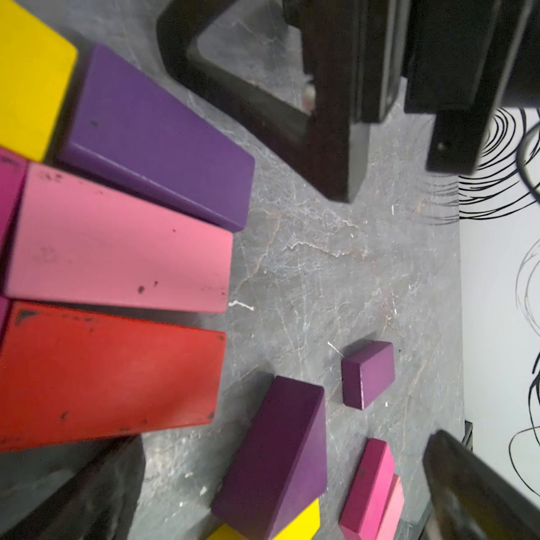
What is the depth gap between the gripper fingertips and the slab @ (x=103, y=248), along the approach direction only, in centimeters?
1 cm
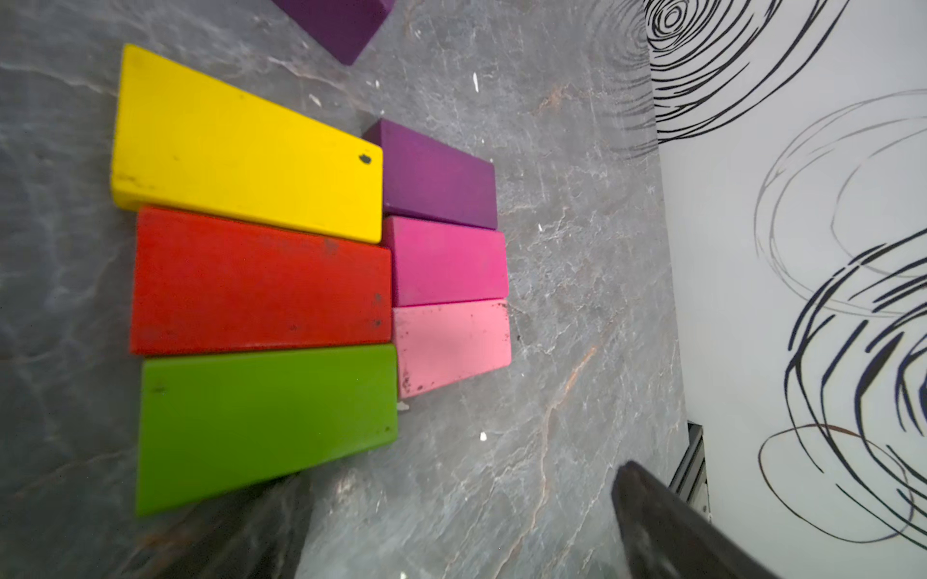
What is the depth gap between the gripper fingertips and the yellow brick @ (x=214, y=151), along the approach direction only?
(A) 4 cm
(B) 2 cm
B
